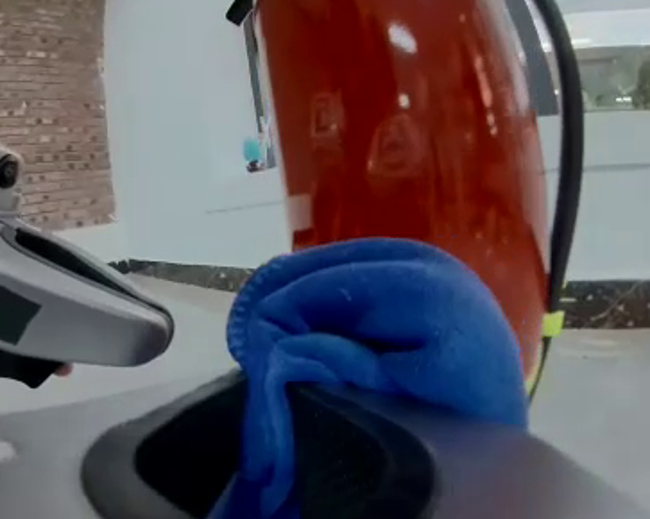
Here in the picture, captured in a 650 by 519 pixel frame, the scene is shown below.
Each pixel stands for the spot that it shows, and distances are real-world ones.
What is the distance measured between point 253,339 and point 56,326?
0.243 ft

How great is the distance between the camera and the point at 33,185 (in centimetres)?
93.9

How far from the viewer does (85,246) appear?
4.019 ft

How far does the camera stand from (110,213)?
136.4 cm

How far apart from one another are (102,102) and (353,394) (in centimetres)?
211.1

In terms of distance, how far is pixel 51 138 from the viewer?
986 mm

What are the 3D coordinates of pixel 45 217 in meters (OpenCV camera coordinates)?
(-1.566, -0.217, 1.022)

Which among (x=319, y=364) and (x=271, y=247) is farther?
(x=271, y=247)

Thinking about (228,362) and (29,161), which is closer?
(228,362)

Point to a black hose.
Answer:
[568, 140]

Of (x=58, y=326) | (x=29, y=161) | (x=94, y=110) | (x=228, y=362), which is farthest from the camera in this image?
(x=94, y=110)

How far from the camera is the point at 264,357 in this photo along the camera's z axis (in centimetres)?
9.9

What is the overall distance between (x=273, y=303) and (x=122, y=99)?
183.5 centimetres

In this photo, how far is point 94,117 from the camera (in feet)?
3.899

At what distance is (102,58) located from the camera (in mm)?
1147

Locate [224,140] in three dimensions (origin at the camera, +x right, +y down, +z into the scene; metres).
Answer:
(-0.371, -0.456, 0.921)

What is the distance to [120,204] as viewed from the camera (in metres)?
1.348

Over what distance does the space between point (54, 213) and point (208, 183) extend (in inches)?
44.44
